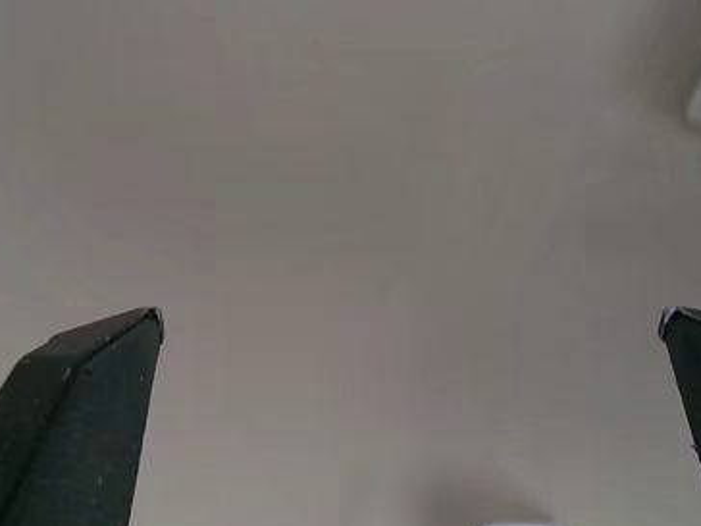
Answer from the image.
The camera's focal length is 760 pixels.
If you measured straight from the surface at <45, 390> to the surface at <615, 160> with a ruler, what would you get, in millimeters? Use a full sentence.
The actual distance between the surface at <45, 390> and the surface at <615, 160> is close to 133 millimeters.
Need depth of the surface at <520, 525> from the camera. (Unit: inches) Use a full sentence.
The range from the camera to the surface at <520, 525> is 7.0 inches.
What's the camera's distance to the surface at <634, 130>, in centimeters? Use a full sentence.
The distance between the lens and the surface at <634, 130> is 16.4 centimeters.
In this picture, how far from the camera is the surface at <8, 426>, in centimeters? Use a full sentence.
Relative to the camera, the surface at <8, 426> sits at a depth of 6.7 centimeters.
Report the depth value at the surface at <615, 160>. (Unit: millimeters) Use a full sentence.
The camera is separated from the surface at <615, 160> by 166 millimeters.
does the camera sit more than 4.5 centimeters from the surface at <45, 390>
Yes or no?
yes
